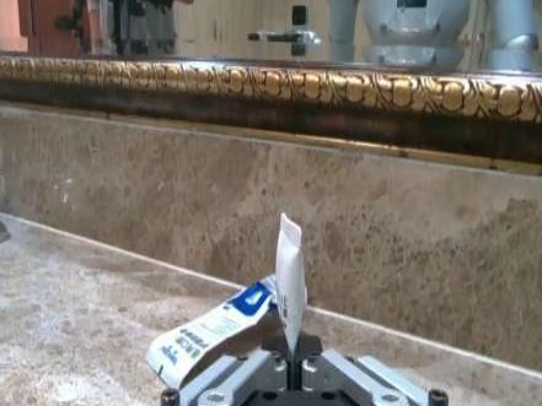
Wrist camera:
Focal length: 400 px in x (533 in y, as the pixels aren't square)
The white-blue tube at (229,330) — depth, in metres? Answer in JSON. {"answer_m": 0.328}
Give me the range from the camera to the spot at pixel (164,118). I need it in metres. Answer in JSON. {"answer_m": 0.457}
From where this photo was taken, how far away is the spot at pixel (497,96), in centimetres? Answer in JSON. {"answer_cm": 30.5}
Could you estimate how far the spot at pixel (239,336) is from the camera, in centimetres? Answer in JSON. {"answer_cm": 34.9}
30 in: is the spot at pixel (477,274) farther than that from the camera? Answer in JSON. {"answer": false}
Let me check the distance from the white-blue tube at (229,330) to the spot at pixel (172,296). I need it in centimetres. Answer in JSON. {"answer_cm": 11.0}
